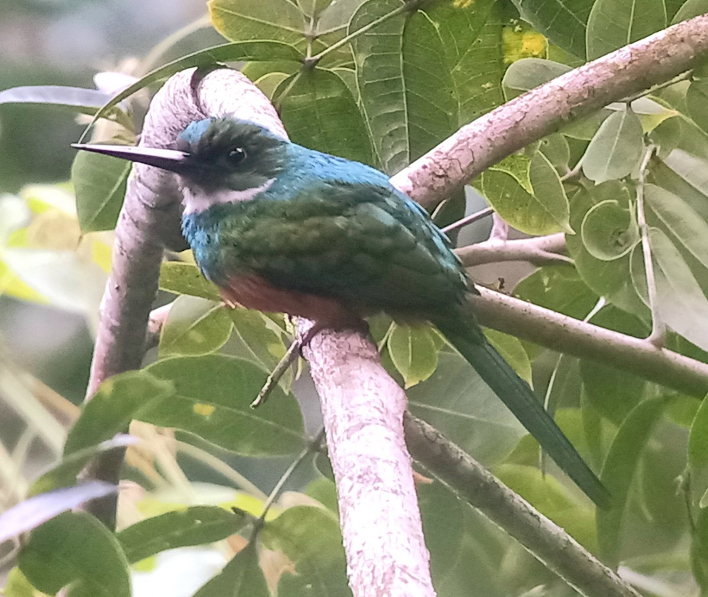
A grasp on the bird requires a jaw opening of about 5.9 cm.
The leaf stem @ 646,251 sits 46.4 cm from the camera.
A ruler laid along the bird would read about 22.8 cm.
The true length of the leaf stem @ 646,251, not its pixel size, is 6.9 cm.
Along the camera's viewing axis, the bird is 47.1 cm out.
